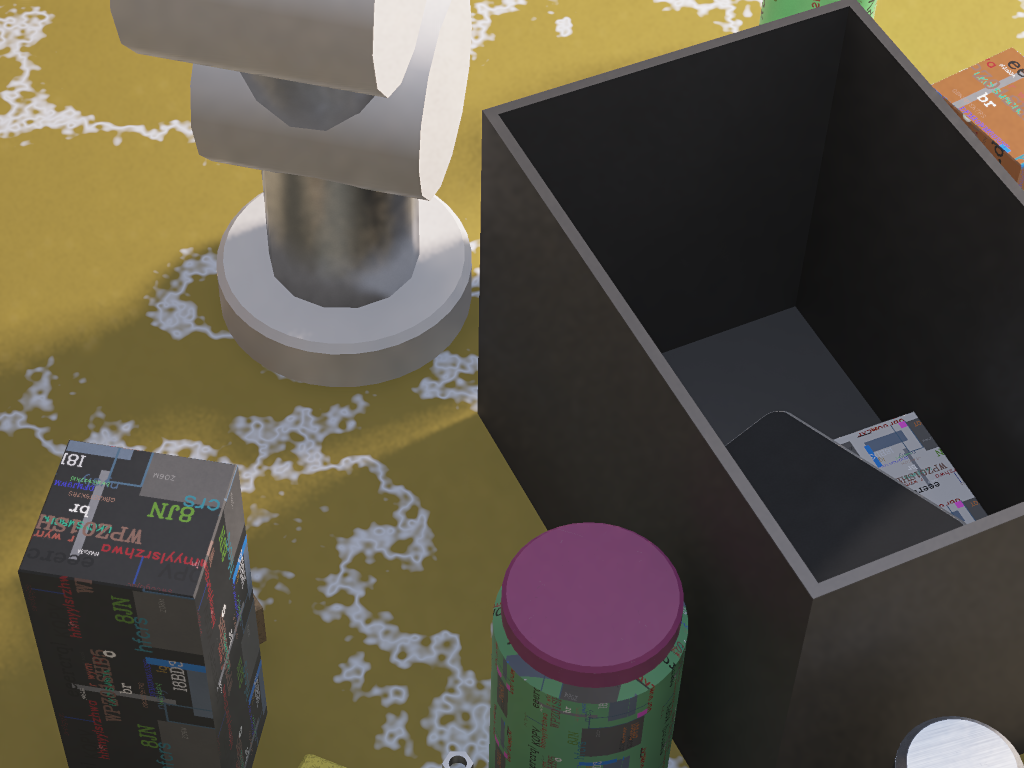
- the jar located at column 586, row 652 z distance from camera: 893mm
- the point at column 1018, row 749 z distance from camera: 1036mm
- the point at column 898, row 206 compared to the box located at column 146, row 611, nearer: The box located at column 146, row 611
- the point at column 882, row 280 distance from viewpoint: 1118mm
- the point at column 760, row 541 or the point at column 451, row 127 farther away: The point at column 451, row 127
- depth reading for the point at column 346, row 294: 1164mm
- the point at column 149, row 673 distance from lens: 905mm
